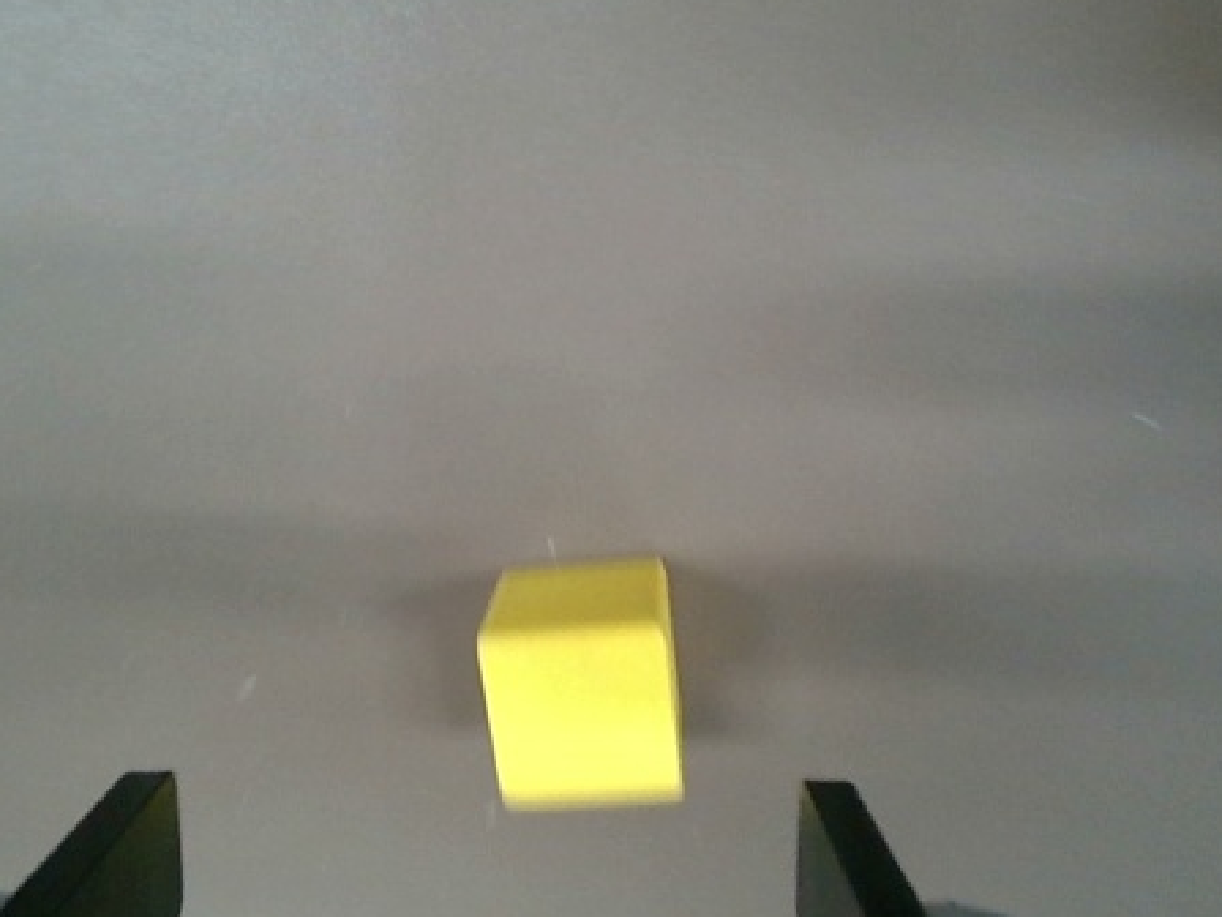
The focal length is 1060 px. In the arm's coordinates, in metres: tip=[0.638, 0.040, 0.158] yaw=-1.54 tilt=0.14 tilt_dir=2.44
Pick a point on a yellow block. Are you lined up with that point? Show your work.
Yellow block: at (576, 661)
Going straight down, the gripper lands at: (578, 504)
Gap right in the picture ≈ 0.003 m
Gap up in the picture ≈ -0.029 m
Picture right, in the arm's axes = (cos(yaw), sin(yaw)) = (cos(-1.54), sin(-1.54)) = (0.031, -1.000)
Picture up, in the arm's axes = (-sin(yaw), cos(yaw)) = (1.000, 0.031)
Move = gap right × picture right + gap up × picture up = 0.003 × (0.031, -1.000) + (-0.029) × (1.000, 0.031) = (-0.029, -0.004) m
New position = tip + move = (0.638, 0.040) + (-0.029, -0.004) = (0.609, 0.036) m
Distance to move = √((-0.029)² + (-0.004)²) = 0.029 m
Lined up (within 0.02 m)? 0.029 ≥ 0.02, so no
